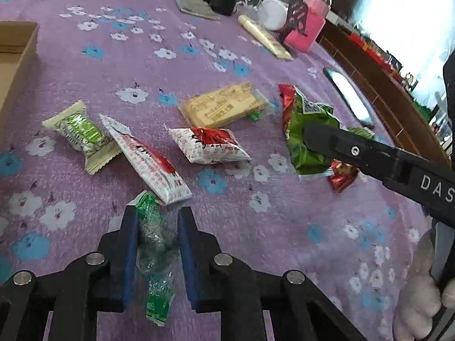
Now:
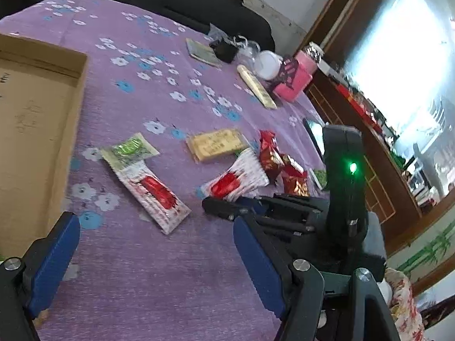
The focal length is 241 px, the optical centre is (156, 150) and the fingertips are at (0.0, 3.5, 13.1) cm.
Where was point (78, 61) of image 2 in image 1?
[24, 32]
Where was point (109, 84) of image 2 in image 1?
[73, 53]
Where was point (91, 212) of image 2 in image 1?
[34, 234]
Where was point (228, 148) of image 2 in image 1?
[239, 110]
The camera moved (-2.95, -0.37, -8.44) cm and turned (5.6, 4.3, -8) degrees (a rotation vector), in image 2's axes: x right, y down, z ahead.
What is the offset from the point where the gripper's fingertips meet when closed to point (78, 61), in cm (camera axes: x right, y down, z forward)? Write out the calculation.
Same point in image 1: (24, 32)
Lens distortion: too large to triangulate
Depth ≈ 28.4 cm
Right of the camera ≈ -10.1 cm
Down from the camera ≈ -11.5 cm
Offset = (right, down, depth) - fingertips = (-10.1, -11.5, 28.4) - (0.0, 3.5, 13.1) = (-10.1, -15.0, 15.3) cm
Would closing now pinch that exact spot? no
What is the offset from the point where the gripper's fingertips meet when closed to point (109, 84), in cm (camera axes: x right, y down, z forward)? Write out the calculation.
Same point in image 1: (73, 53)
Lens distortion: too large to triangulate
Depth ≈ 32.2 cm
Right of the camera ≈ -6.5 cm
Down from the camera ≈ -9.2 cm
Offset = (right, down, depth) - fingertips = (-6.5, -9.2, 32.2) - (0.0, 3.5, 13.1) = (-6.5, -12.7, 19.1) cm
Would closing now pinch that exact spot? no
